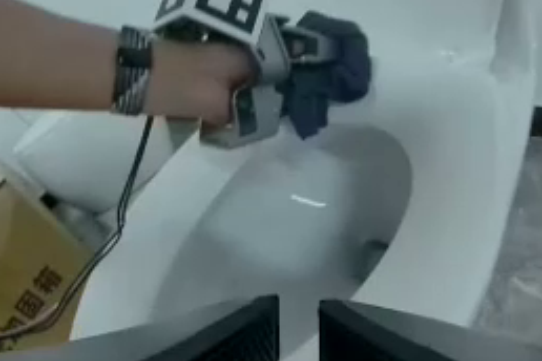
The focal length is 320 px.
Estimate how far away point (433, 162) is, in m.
0.25
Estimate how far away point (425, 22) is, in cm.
34.3
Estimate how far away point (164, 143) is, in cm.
130.7
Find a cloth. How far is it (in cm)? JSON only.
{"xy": [345, 78], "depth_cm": 34.1}
